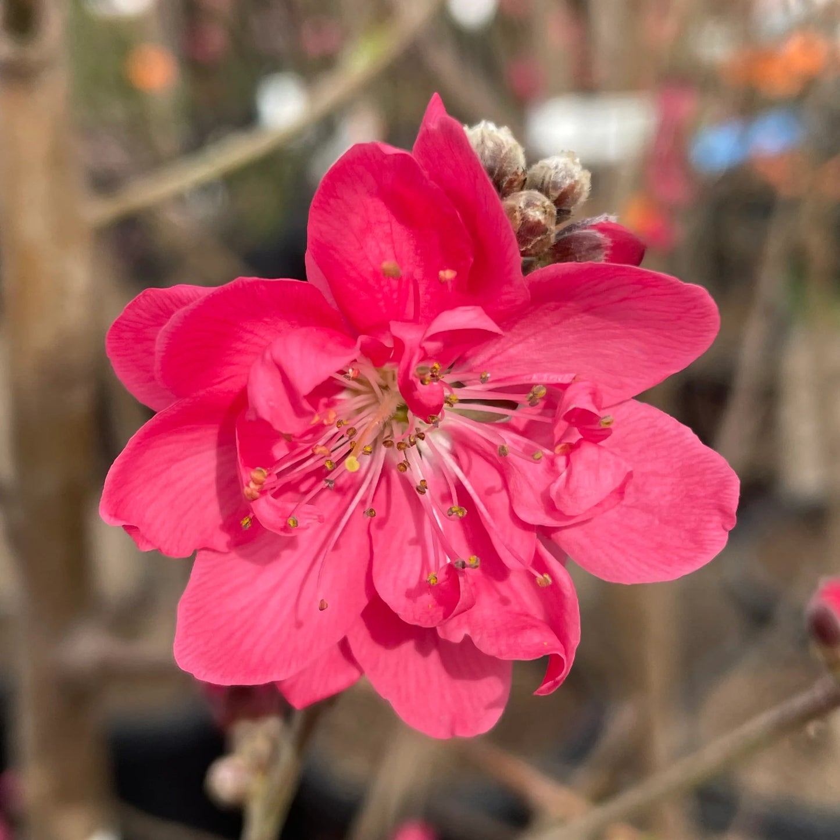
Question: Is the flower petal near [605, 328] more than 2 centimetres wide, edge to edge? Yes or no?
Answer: no

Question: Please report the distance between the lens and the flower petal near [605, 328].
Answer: The flower petal near [605, 328] sits about 8.0 centimetres away.

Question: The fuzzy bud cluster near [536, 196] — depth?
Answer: Somewhere near 8.0 centimetres.

